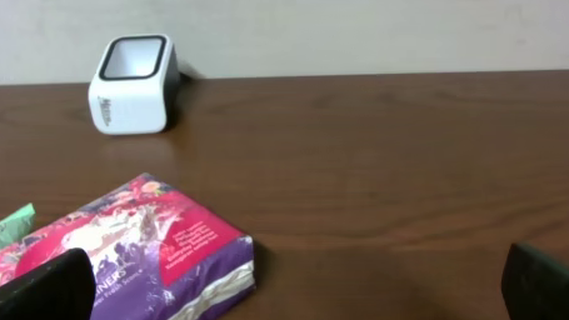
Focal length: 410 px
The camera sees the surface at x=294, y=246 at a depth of 0.327 meters.
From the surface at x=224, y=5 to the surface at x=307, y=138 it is 0.235 meters.
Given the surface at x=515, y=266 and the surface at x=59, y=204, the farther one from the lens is the surface at x=59, y=204.
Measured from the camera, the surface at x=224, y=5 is 0.551 meters away.
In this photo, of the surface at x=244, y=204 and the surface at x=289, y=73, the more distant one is the surface at x=289, y=73.
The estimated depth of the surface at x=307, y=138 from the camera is 0.462 meters.
